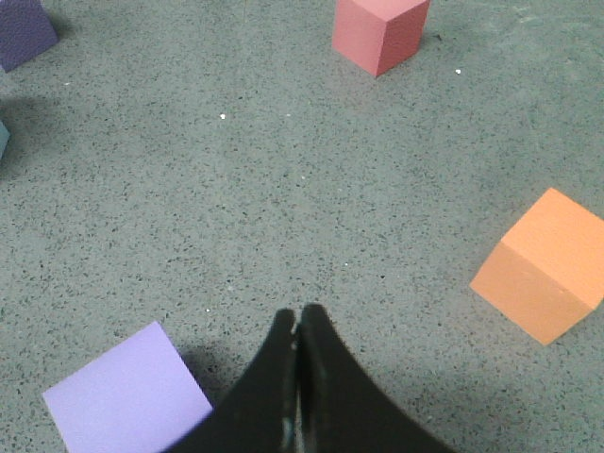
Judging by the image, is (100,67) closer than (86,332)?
No

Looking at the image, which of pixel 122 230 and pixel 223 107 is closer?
pixel 122 230

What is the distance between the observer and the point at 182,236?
343 mm

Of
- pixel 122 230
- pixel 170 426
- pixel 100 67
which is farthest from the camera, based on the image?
pixel 100 67

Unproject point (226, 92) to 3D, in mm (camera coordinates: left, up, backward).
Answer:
(67, 115, -433)

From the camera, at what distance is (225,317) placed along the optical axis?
1.013 feet

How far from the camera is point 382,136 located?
1.335 ft

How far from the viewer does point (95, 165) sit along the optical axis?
1.241ft

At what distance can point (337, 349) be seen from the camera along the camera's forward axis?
9.2cm

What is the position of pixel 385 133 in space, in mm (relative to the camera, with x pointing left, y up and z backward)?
(-76, 72, -409)

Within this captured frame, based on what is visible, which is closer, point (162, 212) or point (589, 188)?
point (162, 212)

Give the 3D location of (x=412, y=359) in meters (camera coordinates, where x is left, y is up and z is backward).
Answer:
(-0.072, -0.091, -0.297)

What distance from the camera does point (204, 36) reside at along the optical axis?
479 millimetres

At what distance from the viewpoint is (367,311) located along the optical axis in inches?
12.36

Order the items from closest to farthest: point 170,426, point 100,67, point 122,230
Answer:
point 170,426 → point 122,230 → point 100,67

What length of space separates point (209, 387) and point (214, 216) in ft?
0.41

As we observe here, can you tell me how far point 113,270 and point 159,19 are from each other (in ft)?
0.97

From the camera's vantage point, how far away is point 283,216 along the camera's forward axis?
0.36m

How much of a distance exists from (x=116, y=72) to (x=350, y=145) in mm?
234

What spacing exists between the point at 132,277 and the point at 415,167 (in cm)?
23.7

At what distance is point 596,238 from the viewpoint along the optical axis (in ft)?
0.91

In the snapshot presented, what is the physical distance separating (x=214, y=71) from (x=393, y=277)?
26.4 cm

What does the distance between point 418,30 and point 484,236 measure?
21.6 centimetres
